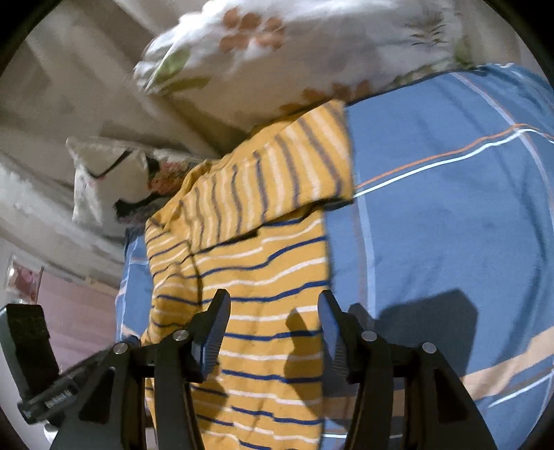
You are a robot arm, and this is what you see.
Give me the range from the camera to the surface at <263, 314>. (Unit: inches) 8 inches
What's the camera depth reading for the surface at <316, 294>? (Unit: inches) 7 inches
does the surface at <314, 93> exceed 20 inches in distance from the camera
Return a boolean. False
